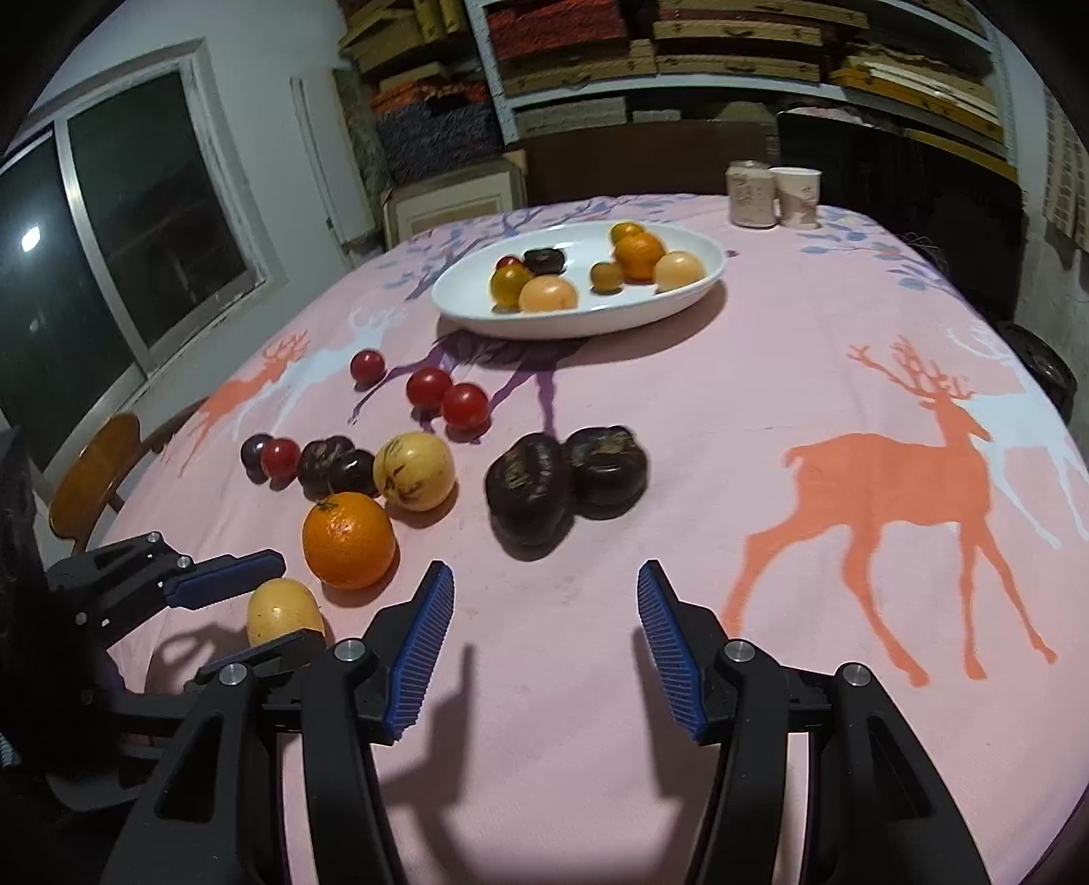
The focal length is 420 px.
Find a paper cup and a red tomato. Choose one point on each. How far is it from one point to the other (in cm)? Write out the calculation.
Paper cup: at (795, 186), depth ≈ 38.0 cm
Red tomato: at (425, 389), depth ≈ 25.3 cm
Offset across the image ≈ 50.3 cm
Depth offset = 38.0 − 25.3 = 12.7 cm
Total distance = √(offset across the image² + depth offset²) = √(50.3² + 12.7²) = 51.9 cm
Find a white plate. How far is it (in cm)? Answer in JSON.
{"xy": [459, 293], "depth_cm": 35.6}
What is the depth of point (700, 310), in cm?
29.4
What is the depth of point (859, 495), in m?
0.15
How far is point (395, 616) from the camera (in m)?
0.09
